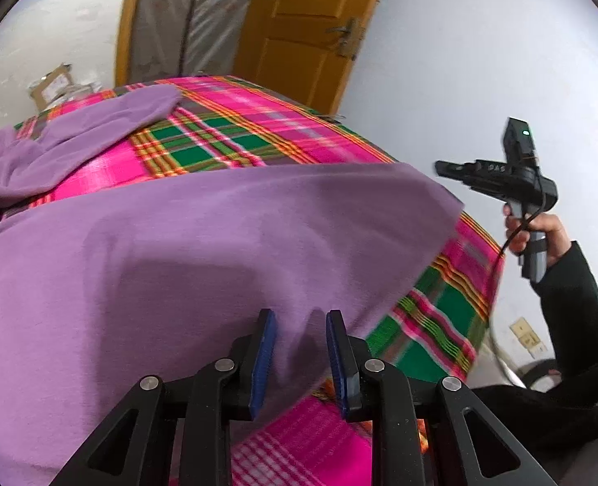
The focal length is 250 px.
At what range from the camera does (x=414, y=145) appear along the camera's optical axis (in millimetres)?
960

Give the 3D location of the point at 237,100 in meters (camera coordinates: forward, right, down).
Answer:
(0.400, -0.113, -0.259)

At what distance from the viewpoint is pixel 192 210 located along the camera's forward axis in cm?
16.6

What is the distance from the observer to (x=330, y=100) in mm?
917

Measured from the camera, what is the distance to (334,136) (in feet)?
1.190

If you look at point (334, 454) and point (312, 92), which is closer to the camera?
point (334, 454)

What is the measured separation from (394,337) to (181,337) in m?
0.122

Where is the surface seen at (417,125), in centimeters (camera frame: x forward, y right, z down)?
(91.0, 49.9, -50.1)

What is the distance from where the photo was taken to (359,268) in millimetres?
171

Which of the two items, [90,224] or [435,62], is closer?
[90,224]

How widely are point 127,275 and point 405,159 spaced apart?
3.706 ft

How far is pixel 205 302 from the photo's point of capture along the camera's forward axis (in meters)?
0.125

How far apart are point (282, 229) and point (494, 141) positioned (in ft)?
3.206

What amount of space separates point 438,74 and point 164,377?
1.172 m

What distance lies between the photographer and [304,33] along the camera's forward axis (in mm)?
878

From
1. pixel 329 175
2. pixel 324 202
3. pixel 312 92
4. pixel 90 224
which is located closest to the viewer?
pixel 90 224

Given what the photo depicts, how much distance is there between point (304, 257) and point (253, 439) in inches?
4.42

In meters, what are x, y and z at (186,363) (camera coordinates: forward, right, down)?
(0.101, -0.053, 0.056)

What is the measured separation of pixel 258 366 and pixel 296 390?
42 millimetres

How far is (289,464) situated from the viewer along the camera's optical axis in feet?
0.265

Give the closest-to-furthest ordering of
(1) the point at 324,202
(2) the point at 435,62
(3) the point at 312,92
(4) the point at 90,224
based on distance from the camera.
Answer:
(4) the point at 90,224, (1) the point at 324,202, (2) the point at 435,62, (3) the point at 312,92

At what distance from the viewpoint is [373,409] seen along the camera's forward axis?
6.2cm

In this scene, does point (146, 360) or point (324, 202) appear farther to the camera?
point (324, 202)
